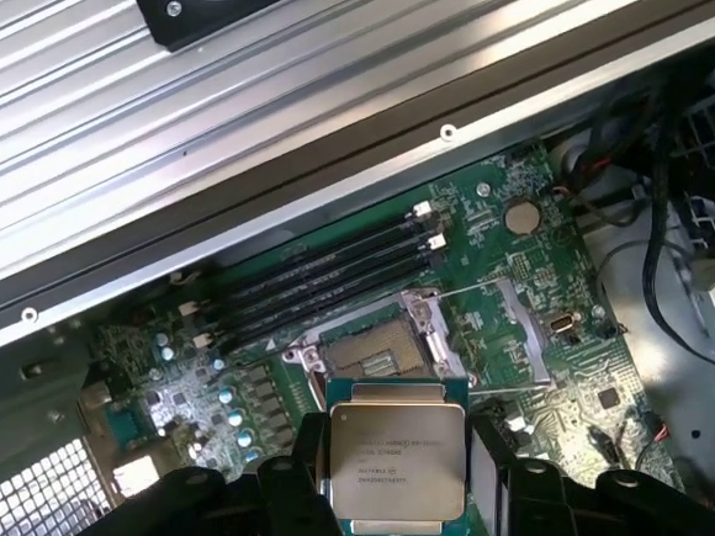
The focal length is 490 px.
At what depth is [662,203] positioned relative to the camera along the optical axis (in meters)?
0.240

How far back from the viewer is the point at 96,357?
0.941ft

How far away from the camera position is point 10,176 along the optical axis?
0.329 meters

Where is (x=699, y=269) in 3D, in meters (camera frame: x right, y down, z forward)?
(0.163, 0.001, 0.227)

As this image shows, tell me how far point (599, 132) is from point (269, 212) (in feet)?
0.602

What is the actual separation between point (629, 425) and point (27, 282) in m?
0.317

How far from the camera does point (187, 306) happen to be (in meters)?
0.282

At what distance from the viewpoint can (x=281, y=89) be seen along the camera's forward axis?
319mm

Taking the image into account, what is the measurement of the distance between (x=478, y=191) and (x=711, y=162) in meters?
0.121

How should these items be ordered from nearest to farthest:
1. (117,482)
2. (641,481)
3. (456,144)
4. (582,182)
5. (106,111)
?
(641,481), (456,144), (117,482), (582,182), (106,111)

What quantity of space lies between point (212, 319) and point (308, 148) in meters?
0.181

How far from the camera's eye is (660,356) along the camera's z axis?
30.2 centimetres

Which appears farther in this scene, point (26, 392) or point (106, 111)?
point (106, 111)

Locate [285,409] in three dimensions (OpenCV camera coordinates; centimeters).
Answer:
(-4.4, 8.8, 29.8)

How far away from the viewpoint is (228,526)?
93mm

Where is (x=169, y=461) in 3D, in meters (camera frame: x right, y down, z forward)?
(-0.114, 0.117, 0.290)

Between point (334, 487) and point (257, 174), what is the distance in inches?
3.66

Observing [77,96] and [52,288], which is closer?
[52,288]

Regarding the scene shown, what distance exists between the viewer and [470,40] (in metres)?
0.311

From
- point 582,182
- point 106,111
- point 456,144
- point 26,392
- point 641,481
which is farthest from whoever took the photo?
point 106,111

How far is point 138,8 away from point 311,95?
12.8 cm

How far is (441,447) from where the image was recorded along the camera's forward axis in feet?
0.441

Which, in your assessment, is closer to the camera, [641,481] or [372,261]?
[641,481]
